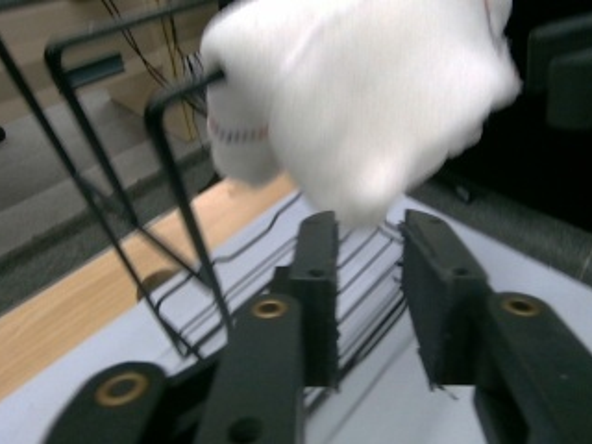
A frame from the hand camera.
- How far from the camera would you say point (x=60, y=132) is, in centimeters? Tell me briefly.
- Point (x=60, y=132) sits 175.9 cm from the camera.
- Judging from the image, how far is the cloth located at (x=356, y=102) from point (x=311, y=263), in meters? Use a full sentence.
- In the real scene, the cloth located at (x=356, y=102) and point (x=311, y=263) are separated by 0.058 m, point to point.
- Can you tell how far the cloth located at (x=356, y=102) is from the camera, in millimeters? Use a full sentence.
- The cloth located at (x=356, y=102) appears at a camera distance of 116 mm.
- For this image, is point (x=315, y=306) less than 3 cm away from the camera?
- no
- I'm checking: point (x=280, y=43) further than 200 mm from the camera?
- no
